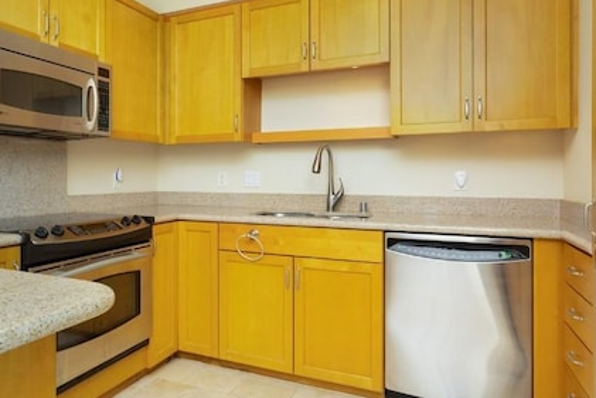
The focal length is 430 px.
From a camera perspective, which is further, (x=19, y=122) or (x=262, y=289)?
(x=262, y=289)

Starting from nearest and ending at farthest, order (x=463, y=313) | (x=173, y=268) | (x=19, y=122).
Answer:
(x=19, y=122) < (x=463, y=313) < (x=173, y=268)

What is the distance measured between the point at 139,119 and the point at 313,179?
3.91 ft

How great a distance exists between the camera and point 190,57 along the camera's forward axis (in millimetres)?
2781

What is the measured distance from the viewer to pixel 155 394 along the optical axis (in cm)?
218

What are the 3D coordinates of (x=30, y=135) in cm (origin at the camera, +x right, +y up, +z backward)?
(-144, 34, -214)

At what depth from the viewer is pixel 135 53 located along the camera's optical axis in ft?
8.43

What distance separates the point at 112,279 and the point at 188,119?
1224 millimetres

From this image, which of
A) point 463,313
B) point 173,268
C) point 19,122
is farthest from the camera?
point 173,268

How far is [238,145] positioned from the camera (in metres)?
3.05

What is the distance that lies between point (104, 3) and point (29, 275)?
2049 mm

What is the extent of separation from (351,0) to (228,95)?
0.92 metres

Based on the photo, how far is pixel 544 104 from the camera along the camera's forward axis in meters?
2.22

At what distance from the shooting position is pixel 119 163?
2.86 meters

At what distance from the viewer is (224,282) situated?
8.17 ft

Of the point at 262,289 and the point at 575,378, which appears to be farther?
the point at 262,289

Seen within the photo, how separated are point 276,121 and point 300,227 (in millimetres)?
950

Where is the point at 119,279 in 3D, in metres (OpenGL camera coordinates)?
(-0.90, -0.40, -2.09)

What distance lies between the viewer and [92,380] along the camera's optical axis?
1970 millimetres

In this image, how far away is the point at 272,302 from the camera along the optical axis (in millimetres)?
2406

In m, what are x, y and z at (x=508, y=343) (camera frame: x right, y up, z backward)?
(0.91, -0.62, -2.04)

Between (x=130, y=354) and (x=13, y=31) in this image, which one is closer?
(x=13, y=31)

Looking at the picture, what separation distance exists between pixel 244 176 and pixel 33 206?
1356mm
